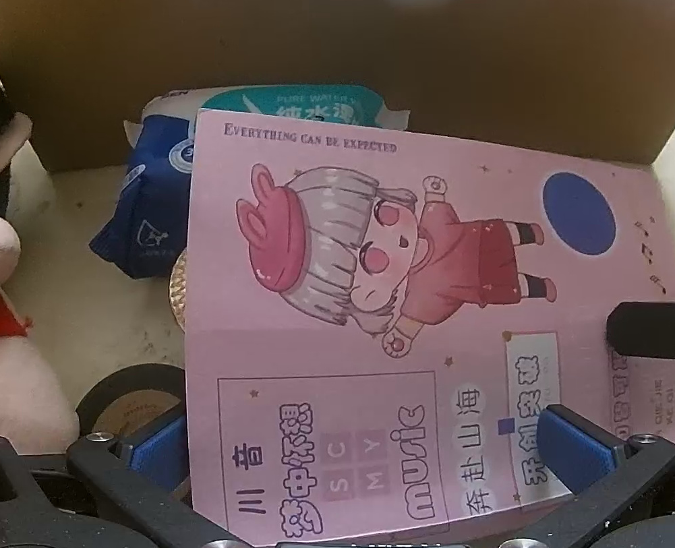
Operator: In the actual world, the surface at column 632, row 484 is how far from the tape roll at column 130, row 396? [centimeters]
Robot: 17.0 cm.
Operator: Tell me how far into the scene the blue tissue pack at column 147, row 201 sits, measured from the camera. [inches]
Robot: 7.3 in.
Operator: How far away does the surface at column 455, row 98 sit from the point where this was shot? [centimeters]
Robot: 22.1 cm.
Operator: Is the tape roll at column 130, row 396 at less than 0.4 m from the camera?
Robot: Yep.
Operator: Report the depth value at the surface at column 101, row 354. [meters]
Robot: 0.195 m.
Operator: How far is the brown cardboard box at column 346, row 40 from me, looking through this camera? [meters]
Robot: 0.196 m.
